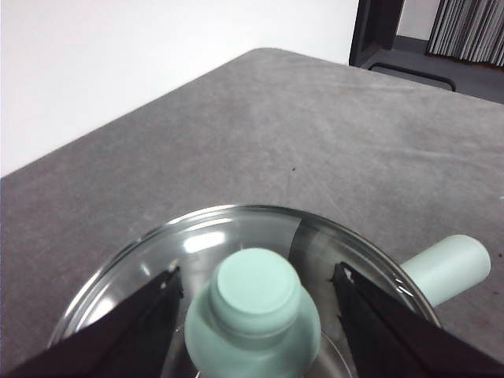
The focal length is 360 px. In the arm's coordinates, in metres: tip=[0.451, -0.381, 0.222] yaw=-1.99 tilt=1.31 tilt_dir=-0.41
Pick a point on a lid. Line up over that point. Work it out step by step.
Lid: pixel (198, 239)
Going straight down, the gripper lands at: (260, 275)
Error right in the picture ≈ -0.034 m
Error up in the picture ≈ 0.060 m
Picture right, in the arm's axes = (cos(yaw), sin(yaw)) = (cos(-1.99), sin(-1.99)) = (-0.407, -0.913)
Picture up, in the arm's axes = (-sin(yaw), cos(yaw)) = (0.913, -0.407)
Move = error right × picture right + error up × picture up = -0.034 × (-0.407, -0.913) + 0.060 × (0.913, -0.407) = (0.069, 0.007) m
Target = tip + move = (0.451, -0.381) + (0.069, 0.007) = (0.520, -0.374) m
Distance to move = √(0.069² + 0.007²) = 0.069 m
Lined up already (within 0.02 m)? 0.069 ≥ 0.02, so no
